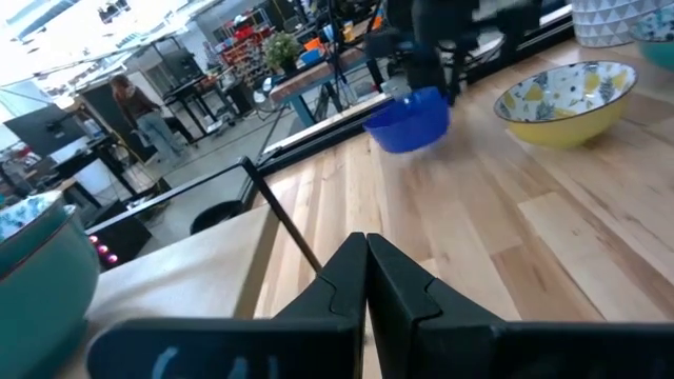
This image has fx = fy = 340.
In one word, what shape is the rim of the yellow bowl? Round
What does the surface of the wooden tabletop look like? It is made of light and darker wood strips joined side by side, with visible grain.
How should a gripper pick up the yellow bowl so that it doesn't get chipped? Gently, by the rim
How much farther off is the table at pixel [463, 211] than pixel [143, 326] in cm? Approximately 32 centimetres
